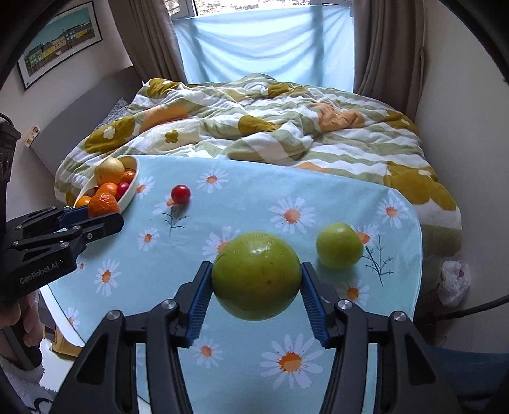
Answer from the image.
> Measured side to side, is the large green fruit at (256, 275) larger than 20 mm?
yes
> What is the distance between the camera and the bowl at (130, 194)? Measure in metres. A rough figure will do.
~0.30 m
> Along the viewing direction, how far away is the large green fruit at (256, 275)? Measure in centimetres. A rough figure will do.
~9 cm
